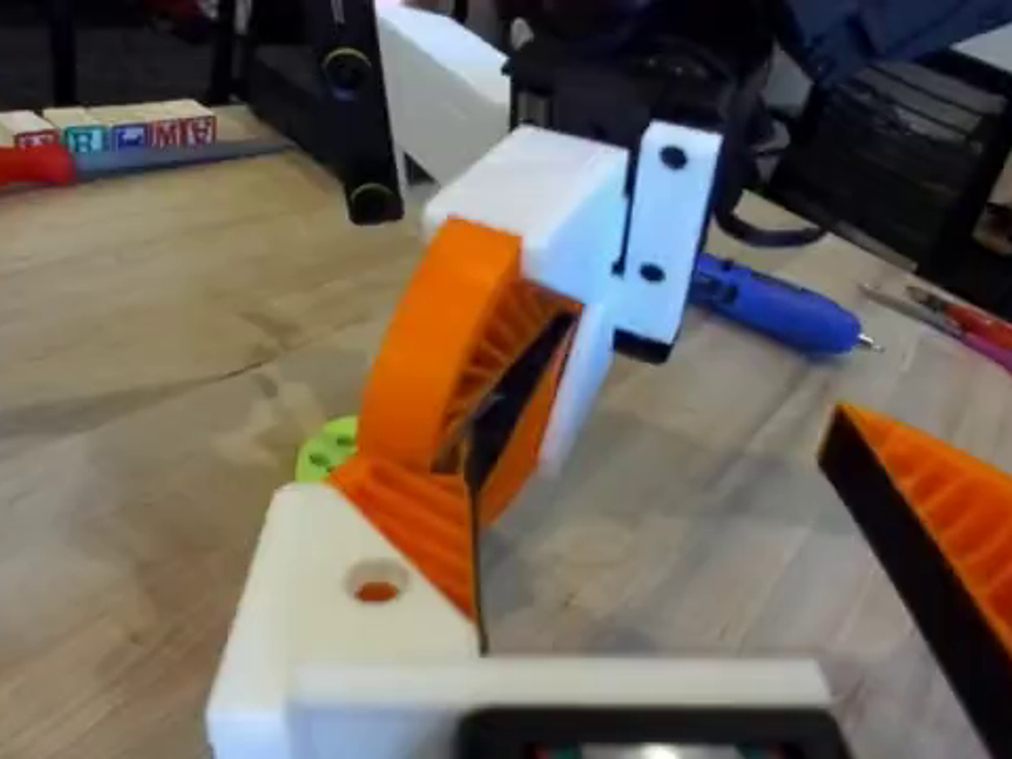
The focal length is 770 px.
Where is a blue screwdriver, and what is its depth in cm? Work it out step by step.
Position in the image: (768, 304)
Edge pixels: (775, 337), (797, 287)
Span in the image = √((797 − 775)² + (337 − 287)²) = 55 px
Actual span ≈ 4.3 cm
Depth = focal length × actual span / span in the image = 770 × 4.3 / 55 = 60.2 cm
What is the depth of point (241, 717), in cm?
9.5
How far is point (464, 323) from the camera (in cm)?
14.9
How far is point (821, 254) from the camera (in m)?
0.84
